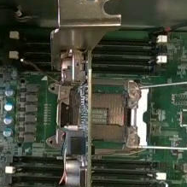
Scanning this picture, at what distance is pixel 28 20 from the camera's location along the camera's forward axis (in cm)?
34.3

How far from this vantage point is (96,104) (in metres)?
0.346

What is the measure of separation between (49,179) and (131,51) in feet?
0.502

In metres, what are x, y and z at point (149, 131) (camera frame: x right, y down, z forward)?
(0.055, 0.038, 0.345)

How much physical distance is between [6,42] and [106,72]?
108mm

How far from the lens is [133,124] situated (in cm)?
34.1

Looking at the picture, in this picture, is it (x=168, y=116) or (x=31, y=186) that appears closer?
(x=31, y=186)

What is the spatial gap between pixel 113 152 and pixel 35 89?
10.1 cm

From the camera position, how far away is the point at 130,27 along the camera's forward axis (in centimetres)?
35.9

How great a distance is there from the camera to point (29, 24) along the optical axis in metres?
0.350

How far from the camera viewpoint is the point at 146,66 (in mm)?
355

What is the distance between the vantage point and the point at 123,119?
0.345 metres

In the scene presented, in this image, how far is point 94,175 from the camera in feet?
1.093

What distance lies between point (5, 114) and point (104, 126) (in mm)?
102

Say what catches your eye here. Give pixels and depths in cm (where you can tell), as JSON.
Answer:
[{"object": "CPU socket", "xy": [115, 115], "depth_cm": 34.6}, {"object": "gpu", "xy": [74, 118]}]

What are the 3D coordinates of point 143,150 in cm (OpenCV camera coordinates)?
(4.9, 5.8, 34.2)
